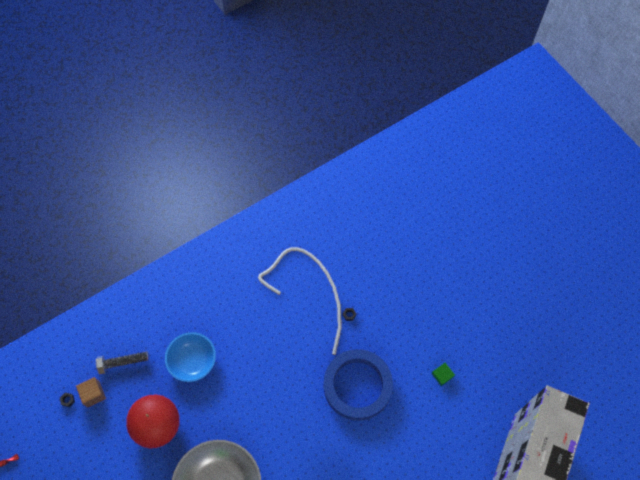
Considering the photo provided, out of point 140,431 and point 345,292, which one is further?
point 345,292

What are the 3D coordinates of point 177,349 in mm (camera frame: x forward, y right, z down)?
(1207, -225, 173)

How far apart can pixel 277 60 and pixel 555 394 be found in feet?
4.86

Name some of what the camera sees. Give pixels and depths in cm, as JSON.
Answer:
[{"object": "bowl", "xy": [190, 357], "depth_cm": 120.8}]

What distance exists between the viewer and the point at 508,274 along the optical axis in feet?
4.16

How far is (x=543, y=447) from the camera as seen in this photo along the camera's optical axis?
3.179 feet

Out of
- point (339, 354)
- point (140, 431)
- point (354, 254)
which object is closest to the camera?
point (140, 431)

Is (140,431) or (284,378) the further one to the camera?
(284,378)

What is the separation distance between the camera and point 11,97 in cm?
216.8

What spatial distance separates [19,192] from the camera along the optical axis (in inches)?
80.39

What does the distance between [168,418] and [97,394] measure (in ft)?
0.42

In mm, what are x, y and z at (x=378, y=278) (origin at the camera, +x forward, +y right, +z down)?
(1266, 97, 64)

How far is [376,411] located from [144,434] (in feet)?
1.12

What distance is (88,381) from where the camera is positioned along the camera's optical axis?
3.824ft

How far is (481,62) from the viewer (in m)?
2.21

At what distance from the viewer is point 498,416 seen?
1.17m

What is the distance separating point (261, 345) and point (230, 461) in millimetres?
185

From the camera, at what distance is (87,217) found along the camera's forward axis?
6.595 feet
